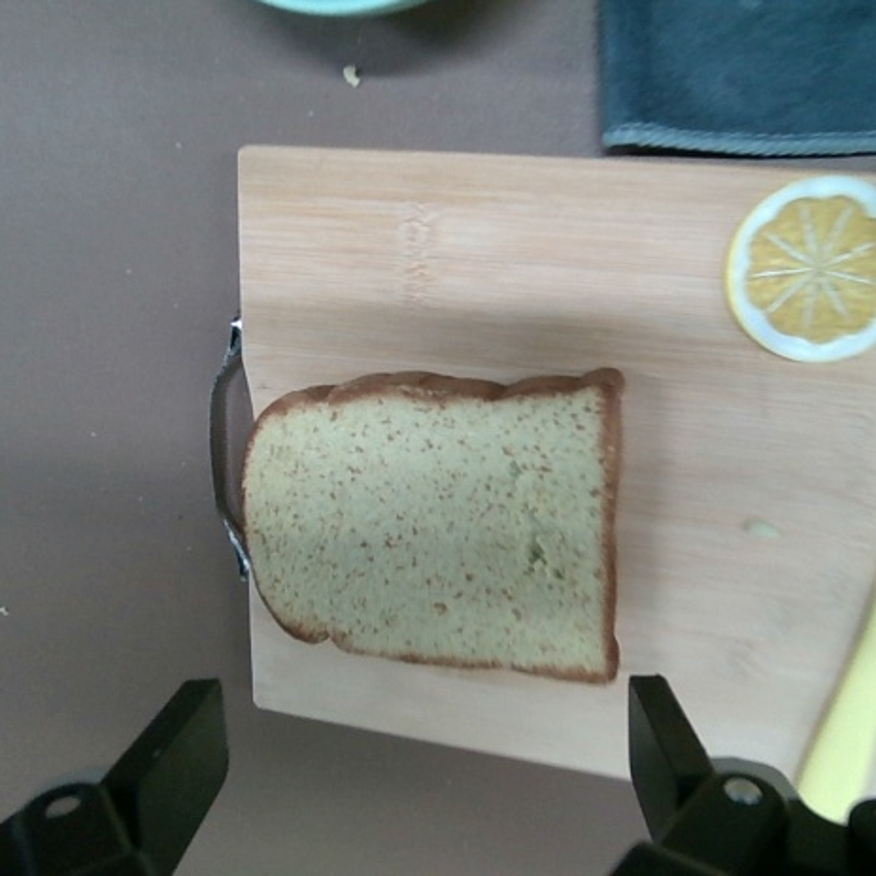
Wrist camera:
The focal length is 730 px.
**Question:** What's the spacing between the jaw tips and the lemon slice? Report lengths in mm. Format: JSON
**Answer:** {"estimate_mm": 180}

